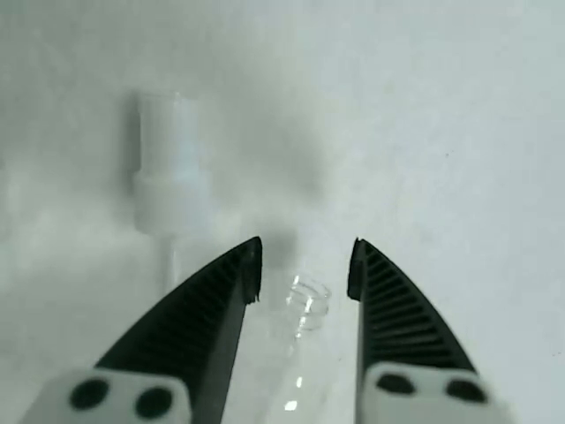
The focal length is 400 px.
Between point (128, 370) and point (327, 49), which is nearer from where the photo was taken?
point (128, 370)

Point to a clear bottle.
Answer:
[305, 301]

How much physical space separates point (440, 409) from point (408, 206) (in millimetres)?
96

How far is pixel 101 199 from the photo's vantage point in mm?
135

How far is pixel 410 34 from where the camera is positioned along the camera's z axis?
143 millimetres

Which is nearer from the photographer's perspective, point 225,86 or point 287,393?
point 225,86

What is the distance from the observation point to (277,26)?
13.2 cm

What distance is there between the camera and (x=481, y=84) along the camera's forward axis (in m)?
0.153

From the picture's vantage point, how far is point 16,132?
0.125 meters

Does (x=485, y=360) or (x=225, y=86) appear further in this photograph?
(x=485, y=360)

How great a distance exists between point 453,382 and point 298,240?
0.271 ft

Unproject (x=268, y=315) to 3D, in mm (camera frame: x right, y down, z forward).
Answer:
(-8, 41, 158)

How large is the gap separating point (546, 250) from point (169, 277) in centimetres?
15.8

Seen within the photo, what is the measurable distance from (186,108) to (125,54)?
24 millimetres

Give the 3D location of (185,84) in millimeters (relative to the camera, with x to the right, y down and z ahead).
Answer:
(-34, -41, 130)

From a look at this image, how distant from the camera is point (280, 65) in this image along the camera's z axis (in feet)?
0.442

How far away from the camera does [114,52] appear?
12.4 centimetres

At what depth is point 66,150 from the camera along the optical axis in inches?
5.07
